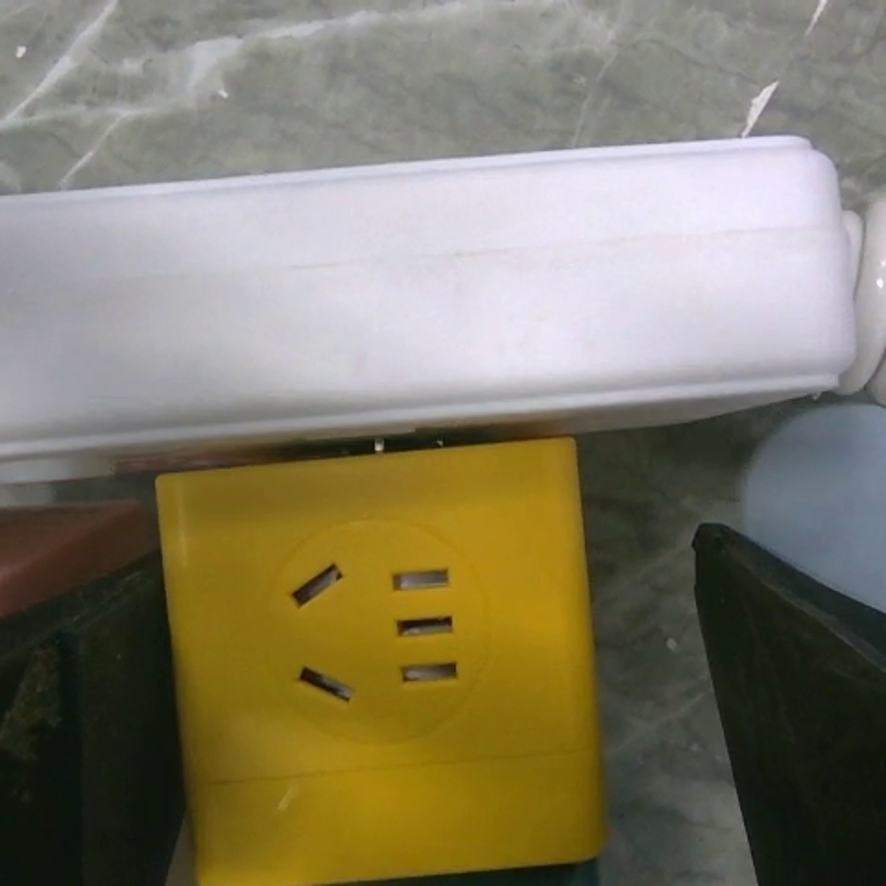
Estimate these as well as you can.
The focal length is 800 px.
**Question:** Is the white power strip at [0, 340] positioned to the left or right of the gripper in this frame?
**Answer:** For the white power strip at [0, 340], it's left.

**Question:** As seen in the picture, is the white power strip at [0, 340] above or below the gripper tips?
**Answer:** The white power strip at [0, 340] appears above the gripper tips in the picture.

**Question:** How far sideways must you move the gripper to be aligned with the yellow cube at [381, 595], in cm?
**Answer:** Approximately 0.9 cm to the left.

